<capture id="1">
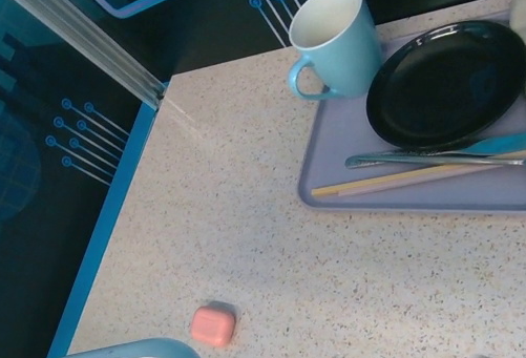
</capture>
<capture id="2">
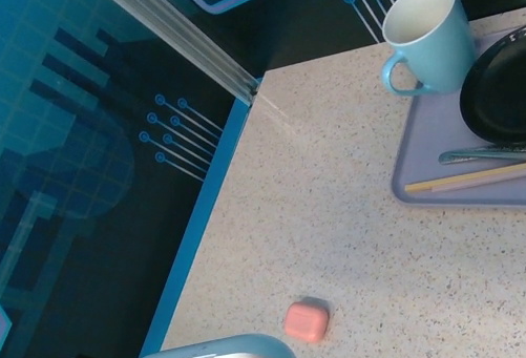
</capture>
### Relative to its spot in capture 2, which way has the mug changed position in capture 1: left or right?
Left

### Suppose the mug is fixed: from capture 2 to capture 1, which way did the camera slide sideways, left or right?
Right

